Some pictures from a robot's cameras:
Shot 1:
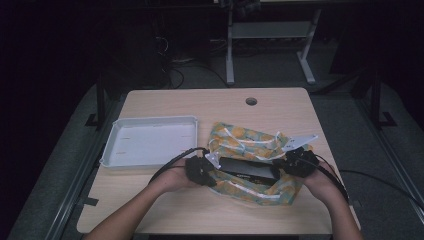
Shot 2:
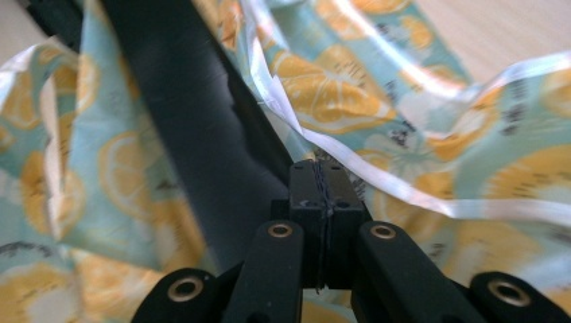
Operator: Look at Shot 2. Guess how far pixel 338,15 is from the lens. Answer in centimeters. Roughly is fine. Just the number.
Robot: 22
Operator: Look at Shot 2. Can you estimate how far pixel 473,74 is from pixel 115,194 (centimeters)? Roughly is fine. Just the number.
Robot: 25
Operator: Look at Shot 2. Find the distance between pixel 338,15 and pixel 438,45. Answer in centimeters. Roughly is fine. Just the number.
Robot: 8
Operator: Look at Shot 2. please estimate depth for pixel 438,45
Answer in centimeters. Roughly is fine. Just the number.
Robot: 22
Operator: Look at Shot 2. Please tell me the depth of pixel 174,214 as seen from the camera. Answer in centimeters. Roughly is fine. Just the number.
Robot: 17
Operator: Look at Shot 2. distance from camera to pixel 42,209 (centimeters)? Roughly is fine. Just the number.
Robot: 17
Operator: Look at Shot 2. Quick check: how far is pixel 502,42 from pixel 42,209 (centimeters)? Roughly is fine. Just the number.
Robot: 34
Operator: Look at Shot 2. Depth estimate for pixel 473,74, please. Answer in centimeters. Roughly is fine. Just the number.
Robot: 21
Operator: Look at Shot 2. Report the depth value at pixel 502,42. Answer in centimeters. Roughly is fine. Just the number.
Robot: 22
